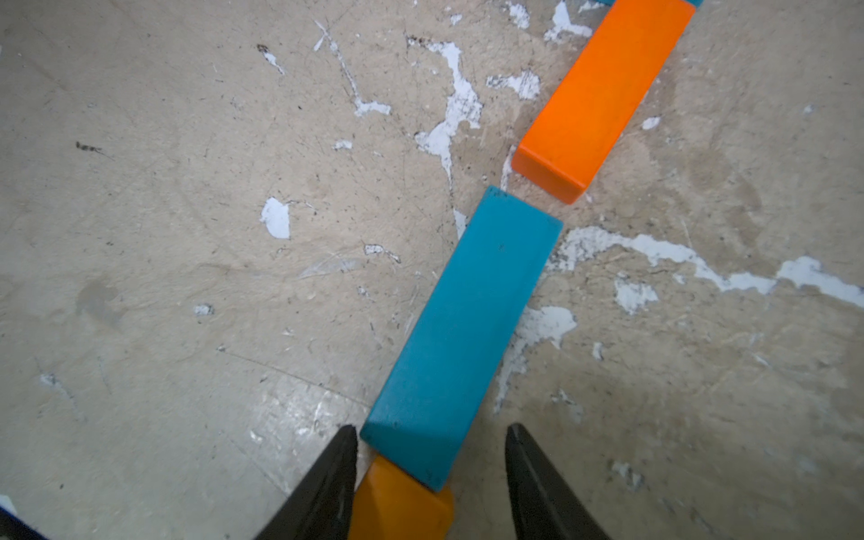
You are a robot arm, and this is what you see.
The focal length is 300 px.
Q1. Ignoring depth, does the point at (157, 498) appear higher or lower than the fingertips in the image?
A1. lower

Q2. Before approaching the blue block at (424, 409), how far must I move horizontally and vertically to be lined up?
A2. left: 0.2 cm, then up: 0.9 cm

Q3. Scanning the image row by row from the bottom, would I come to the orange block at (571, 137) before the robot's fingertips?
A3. no

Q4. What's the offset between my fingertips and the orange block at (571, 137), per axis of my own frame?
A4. right: 5.1 cm, then up: 7.9 cm, then forward: 5.7 cm

